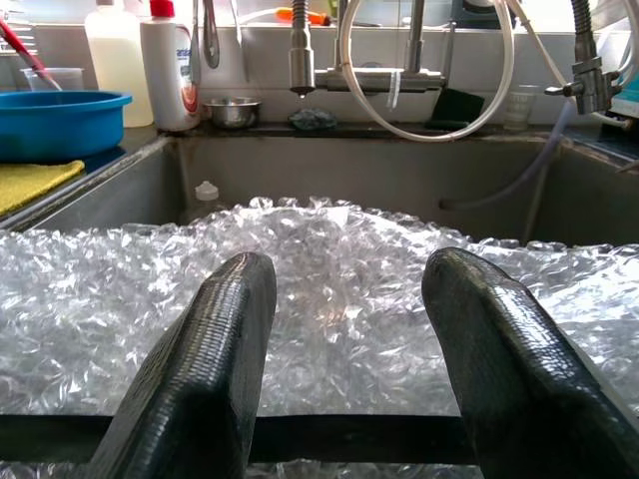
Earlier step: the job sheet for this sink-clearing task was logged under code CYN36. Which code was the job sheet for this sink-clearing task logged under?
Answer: CYN36
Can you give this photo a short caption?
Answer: Gripper over a sink of clear plastic
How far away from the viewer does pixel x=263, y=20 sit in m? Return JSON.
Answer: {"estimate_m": 0.595}
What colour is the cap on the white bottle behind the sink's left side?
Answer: Red
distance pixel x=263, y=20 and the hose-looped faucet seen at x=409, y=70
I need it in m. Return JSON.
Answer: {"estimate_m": 0.236}
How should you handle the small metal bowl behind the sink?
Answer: Grip its rim gently and keep it level
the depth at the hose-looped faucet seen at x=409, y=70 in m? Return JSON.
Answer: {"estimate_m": 0.538}
